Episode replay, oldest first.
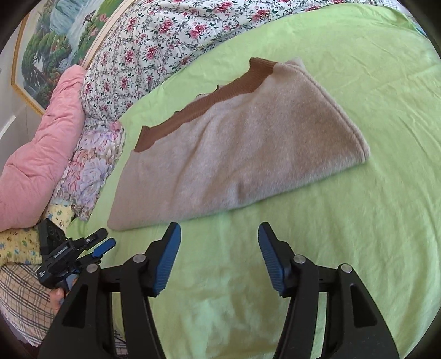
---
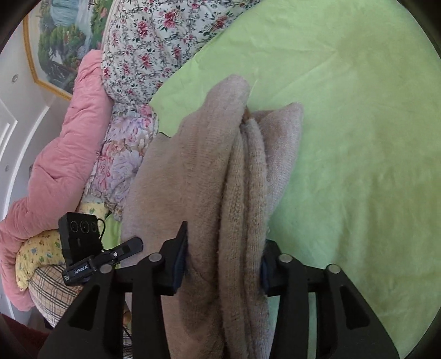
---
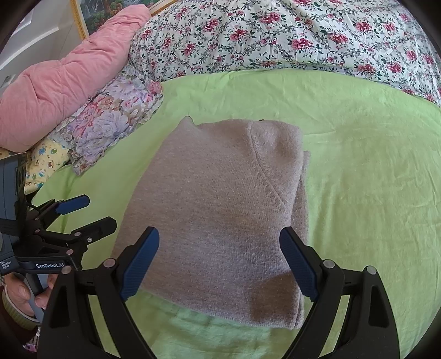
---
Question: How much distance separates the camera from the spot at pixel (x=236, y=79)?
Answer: ~436 mm

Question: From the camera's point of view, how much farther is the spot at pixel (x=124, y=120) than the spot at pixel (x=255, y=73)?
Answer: ~121 mm

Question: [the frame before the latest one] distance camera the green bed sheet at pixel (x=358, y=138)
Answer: ~94 mm

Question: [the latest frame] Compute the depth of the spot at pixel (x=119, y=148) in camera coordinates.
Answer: ~484 mm

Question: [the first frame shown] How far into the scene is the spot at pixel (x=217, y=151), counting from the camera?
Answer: ~222 mm

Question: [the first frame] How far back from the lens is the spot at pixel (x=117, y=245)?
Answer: ~298 mm

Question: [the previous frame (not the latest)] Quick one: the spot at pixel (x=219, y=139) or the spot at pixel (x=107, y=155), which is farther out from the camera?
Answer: the spot at pixel (x=107, y=155)

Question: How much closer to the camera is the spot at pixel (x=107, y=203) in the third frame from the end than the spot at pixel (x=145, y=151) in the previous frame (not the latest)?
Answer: 141 mm

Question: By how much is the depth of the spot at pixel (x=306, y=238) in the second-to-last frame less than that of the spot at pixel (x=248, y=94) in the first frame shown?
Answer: 162 mm

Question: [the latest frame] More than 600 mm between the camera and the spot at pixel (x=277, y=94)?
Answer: no

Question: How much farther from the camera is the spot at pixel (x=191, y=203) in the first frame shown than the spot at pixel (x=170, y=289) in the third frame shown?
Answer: 61 mm

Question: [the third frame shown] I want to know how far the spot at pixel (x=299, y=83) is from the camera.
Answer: ~347 mm

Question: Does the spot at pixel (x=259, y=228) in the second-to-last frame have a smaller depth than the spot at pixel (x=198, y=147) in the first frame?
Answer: yes

